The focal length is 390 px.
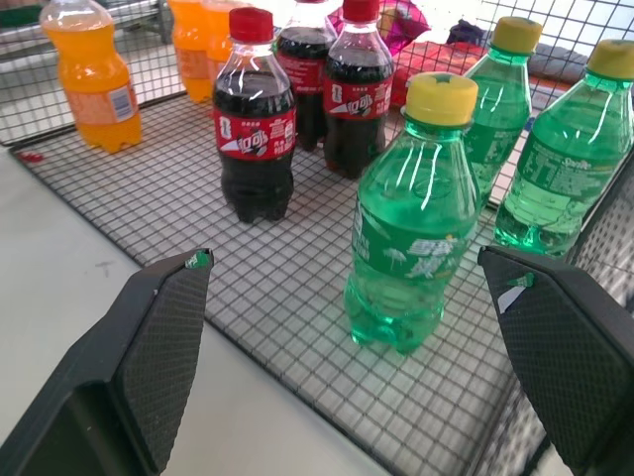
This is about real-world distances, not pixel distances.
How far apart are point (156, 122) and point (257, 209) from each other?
25.0cm

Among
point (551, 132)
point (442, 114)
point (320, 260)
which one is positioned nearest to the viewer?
point (442, 114)

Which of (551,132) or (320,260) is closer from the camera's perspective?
(551,132)

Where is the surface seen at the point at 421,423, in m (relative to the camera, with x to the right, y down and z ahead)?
(0.064, 0.108, 0.226)

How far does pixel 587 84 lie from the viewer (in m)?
0.25

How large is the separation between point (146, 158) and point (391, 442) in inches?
14.37

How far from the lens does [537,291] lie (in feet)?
0.25

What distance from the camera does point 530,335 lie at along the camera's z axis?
0.08 m

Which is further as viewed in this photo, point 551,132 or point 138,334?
point 551,132

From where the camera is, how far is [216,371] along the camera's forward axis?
0.24 metres

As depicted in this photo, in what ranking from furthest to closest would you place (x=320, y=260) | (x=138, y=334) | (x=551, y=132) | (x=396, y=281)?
(x=320, y=260) → (x=551, y=132) → (x=396, y=281) → (x=138, y=334)

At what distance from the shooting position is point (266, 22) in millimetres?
258

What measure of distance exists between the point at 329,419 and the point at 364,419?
0.80 inches

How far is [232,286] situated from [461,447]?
0.594 ft

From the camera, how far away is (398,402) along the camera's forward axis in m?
0.23

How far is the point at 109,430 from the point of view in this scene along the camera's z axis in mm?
59

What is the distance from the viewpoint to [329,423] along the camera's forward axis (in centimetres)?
22.2

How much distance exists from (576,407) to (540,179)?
24.9 cm

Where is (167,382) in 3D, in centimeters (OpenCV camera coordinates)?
(-2.6, 2.6, 7.1)

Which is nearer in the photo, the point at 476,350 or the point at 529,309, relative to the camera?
the point at 529,309

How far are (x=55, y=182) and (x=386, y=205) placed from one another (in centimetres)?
34.9

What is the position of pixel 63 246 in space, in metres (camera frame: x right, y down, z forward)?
(-0.201, 0.007, 0.313)

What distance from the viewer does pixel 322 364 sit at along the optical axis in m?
0.25
